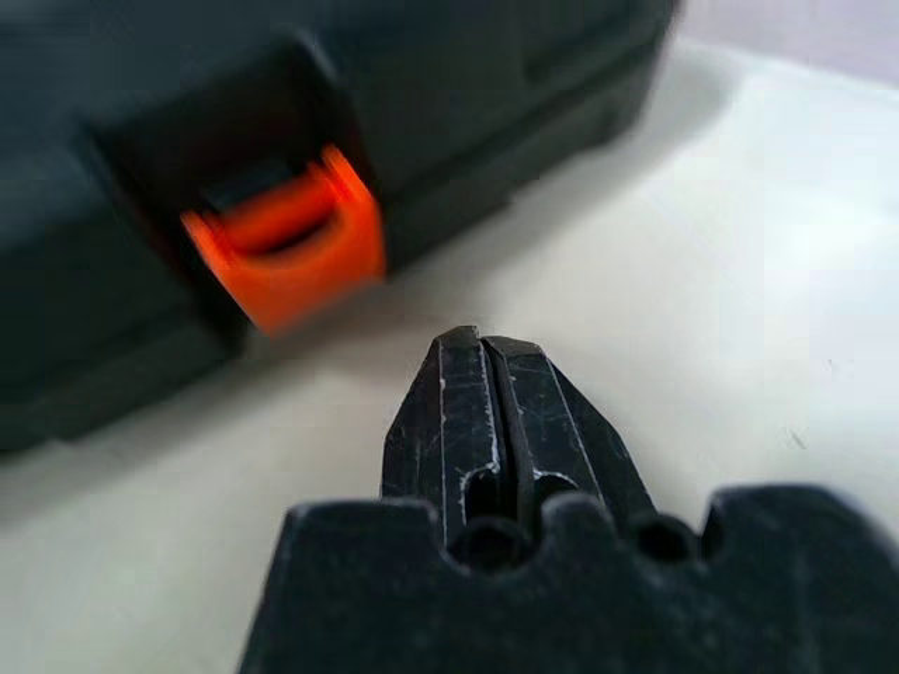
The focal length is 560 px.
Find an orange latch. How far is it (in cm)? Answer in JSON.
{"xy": [278, 281], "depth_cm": 8.8}
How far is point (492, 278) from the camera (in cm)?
12.9
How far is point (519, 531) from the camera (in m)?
0.060
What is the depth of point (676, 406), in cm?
10.3
